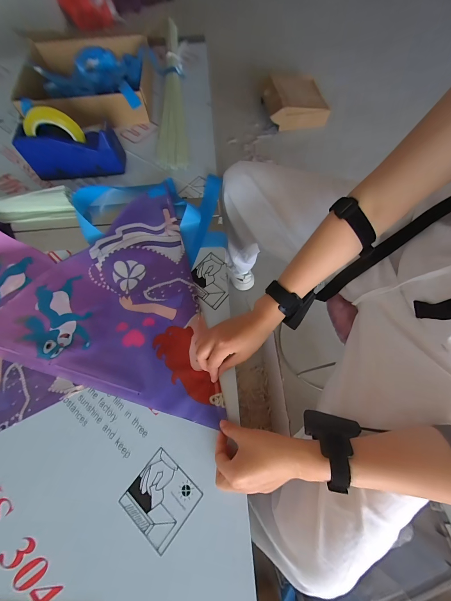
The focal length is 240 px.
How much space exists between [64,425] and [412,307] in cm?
58.8

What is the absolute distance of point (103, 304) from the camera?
1.528 ft

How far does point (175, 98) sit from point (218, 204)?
17.16 inches

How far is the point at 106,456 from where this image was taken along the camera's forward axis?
377 mm

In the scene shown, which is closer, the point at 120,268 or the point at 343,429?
the point at 343,429

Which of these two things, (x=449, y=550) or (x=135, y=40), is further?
(x=135, y=40)

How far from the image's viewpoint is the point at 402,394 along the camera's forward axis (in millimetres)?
352

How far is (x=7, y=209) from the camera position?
54.3 cm

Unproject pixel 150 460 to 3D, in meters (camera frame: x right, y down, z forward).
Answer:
(-0.117, 0.249, 0.375)

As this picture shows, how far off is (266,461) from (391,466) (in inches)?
5.42

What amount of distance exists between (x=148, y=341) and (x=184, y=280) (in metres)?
0.13

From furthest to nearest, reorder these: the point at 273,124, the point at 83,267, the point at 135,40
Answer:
the point at 273,124
the point at 135,40
the point at 83,267

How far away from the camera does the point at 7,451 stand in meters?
0.38

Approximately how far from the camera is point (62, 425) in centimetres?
39.2

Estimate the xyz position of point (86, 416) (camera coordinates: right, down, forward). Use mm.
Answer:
(-230, 192, 396)

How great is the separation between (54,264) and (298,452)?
564 mm

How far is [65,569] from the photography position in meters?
0.34

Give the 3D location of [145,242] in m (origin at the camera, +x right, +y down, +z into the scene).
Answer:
(-0.167, -0.123, 0.494)

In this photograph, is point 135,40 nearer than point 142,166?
No

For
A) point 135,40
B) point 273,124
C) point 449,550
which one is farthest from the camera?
point 273,124

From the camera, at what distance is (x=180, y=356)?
0.42 m

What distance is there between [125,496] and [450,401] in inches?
18.59

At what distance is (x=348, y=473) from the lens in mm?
274
